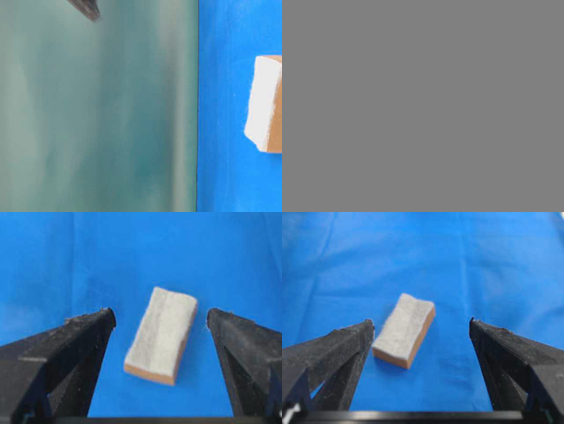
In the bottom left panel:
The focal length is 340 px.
Grasp planning: width of the sponge located at 162,334?
About 6 centimetres
How far away from the viewer does the sponge located at 162,334 sit?
About 40 centimetres
What is the longest measurement of the sponge located at 162,334?
About 11 centimetres
